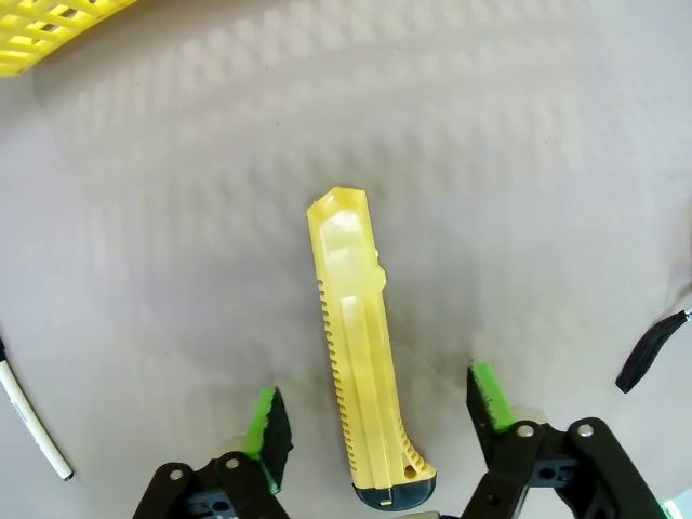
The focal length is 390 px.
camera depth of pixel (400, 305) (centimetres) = 15
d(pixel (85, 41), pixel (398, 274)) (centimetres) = 18
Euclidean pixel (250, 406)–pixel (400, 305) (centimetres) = 8
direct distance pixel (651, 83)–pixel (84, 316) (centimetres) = 29
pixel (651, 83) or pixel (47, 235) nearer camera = pixel (651, 83)
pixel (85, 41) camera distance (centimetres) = 13
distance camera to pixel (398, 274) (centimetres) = 15
